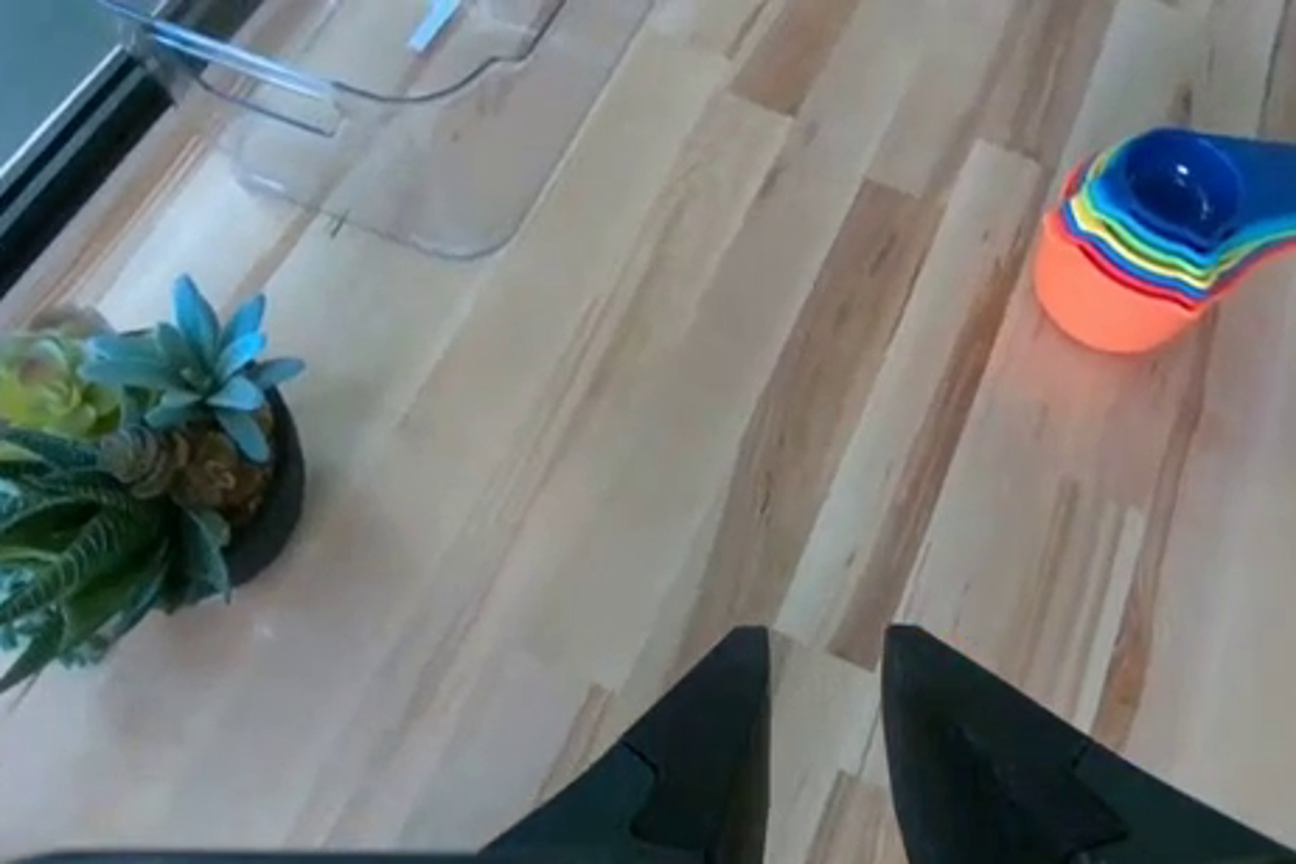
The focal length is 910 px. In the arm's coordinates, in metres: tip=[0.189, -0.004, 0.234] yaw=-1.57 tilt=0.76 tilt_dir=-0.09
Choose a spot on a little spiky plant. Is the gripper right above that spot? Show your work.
Little spiky plant: pixel (189, 363)
Where the gripper would land: (729, 829)
Error right in the image: about -0.180 m
Error up in the image: about 0.135 m
Image right, in the arm's axes = (cos(yaw), sin(yaw)) = (cos(-1.57), sin(-1.57)) = (0.001, -1.000)
Image up, in the arm's axes = (-sin(yaw), cos(yaw)) = (1.000, 0.001)
Move = error right * image right + error up * image up = -0.180 * (0.001, -1.000) + 0.135 * (1.000, 0.001) = (0.135, 0.180) m
New position = tip + move = (0.189, -0.004) + (0.135, 0.180) = (0.324, 0.176) m
Length of the move = sqrt(0.135^2 + 0.180^2) = 0.225 m
Lined up (within 0.02 m)? 0.225 >= 0.02, so no
